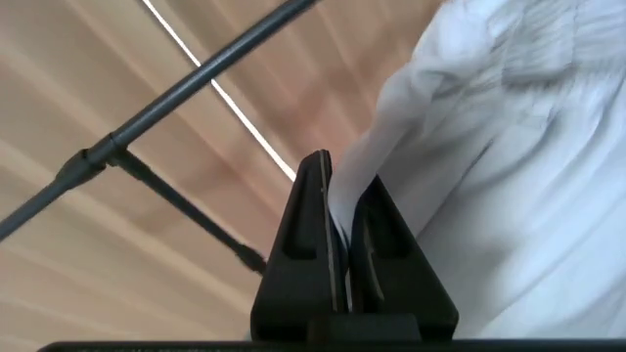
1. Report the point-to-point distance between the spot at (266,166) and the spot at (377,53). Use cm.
32.4 cm
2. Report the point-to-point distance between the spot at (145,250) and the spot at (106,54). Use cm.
45.7 cm
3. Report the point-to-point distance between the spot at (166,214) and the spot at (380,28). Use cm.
59.3 cm
